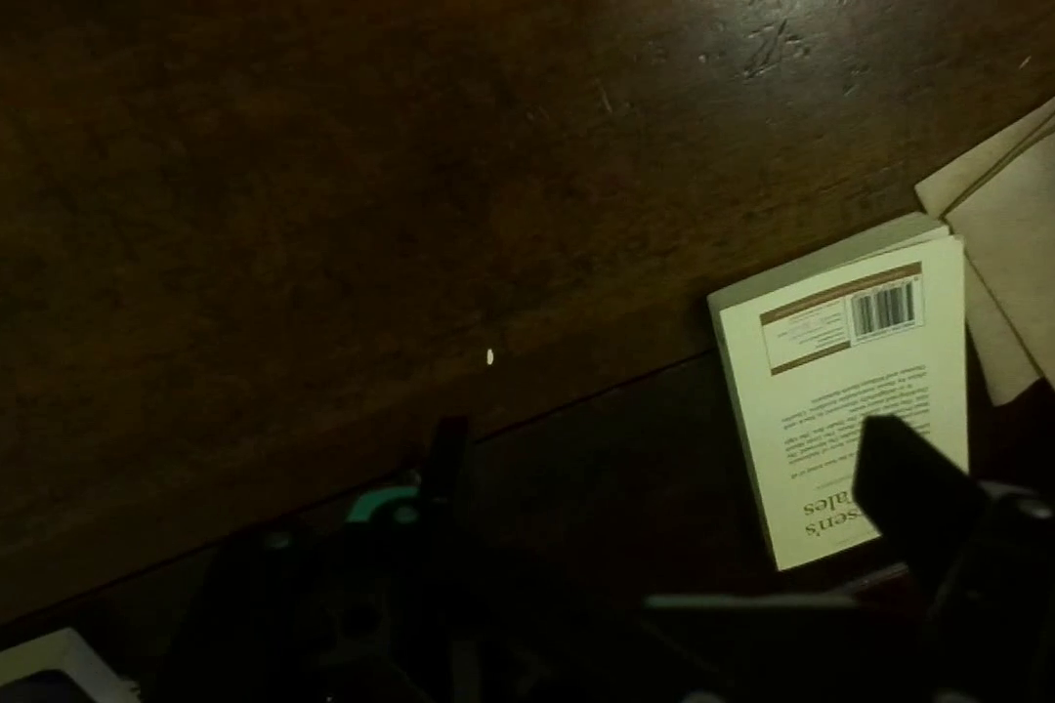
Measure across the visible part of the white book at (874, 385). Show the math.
Actual size ~ 13.2 cm
Edge pixels: (735, 420), (966, 363)
Size in the image = sqrt((966 - 735)**2 + (420 - 363)**2) = 238 px
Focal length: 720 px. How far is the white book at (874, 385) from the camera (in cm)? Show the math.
Distance = focal length * actual size / size in the image = 720 * 13.2 / 238 = 39.9 cm
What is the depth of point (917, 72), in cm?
36.7
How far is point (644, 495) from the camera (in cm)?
44.3
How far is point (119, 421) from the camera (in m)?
0.38
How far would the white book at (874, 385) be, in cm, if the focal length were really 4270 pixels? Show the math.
Distance = focal length * actual size / size in the image = 4270 * 13.2 / 238 = 236.8 cm
